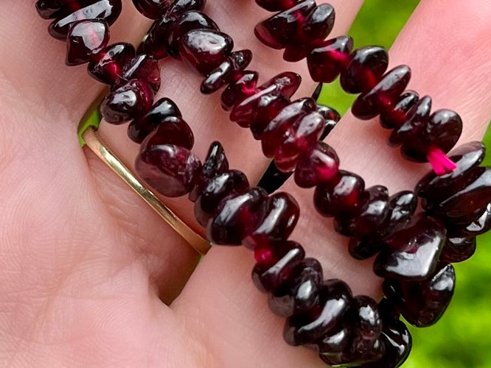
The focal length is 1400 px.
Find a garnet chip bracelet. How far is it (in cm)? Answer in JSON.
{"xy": [194, 39], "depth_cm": 15.1}
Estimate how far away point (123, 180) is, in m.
0.155
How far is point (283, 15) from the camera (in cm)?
15.3
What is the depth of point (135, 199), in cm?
15.5
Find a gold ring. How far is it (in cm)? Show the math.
Location: (142, 190)
Endpoints: (82, 132), (208, 252)
Span in the image = sqrt((208 - 82)^2 + (252 - 132)^2) = 174 px
True span: about 1.9 cm
Depth = focal length * true span / span in the image = 1400 * 1.9 / 174 = 15.3 cm
